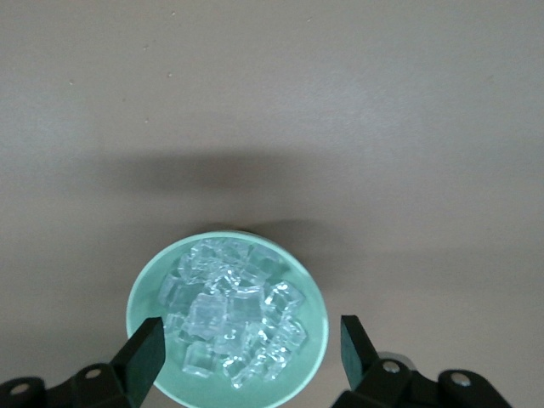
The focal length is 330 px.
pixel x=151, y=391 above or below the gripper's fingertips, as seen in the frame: below
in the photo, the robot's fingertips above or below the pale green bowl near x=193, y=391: above
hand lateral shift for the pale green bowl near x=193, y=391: 48 millimeters to the left
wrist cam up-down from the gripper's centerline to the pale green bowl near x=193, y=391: 86 millimeters down
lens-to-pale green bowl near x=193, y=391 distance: 241 millimeters
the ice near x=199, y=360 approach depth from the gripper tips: 81 millimeters
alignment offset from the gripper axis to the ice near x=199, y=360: 46 millimeters to the left, 70 millimeters down
